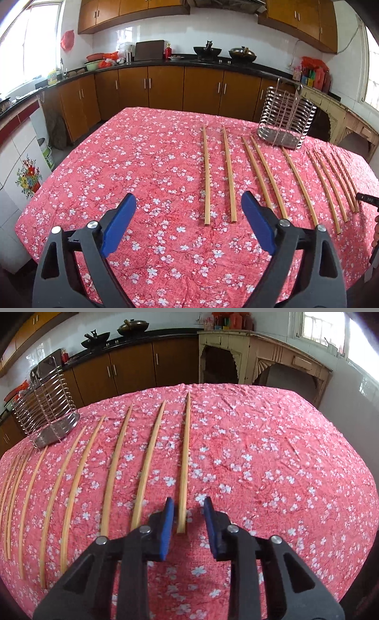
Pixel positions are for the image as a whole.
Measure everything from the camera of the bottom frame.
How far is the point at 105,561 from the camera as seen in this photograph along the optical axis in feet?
0.17

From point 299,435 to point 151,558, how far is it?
0.27 metres

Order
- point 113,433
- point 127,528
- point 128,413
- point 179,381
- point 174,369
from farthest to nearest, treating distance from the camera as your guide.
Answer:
point 179,381 > point 174,369 > point 128,413 > point 113,433 > point 127,528

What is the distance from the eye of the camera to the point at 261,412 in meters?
0.23

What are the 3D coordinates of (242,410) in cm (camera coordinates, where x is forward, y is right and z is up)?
(23.4, 9.6, 10.0)

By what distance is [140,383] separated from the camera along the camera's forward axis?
1083mm

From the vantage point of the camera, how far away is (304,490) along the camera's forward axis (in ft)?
0.42

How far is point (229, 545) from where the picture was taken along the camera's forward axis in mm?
68

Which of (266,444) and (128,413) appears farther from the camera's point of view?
(128,413)

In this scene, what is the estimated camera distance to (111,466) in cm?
14.6

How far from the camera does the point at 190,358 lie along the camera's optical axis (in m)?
1.01

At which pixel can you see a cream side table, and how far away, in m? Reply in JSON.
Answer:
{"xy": [261, 352], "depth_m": 0.416}

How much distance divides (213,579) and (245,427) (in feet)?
0.65

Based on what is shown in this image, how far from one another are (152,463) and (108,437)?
0.10 m

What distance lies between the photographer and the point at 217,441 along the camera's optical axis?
179mm

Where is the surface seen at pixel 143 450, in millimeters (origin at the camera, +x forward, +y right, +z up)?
(169, -54, 19)

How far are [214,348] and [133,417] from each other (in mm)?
1128

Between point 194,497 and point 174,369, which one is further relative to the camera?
point 174,369
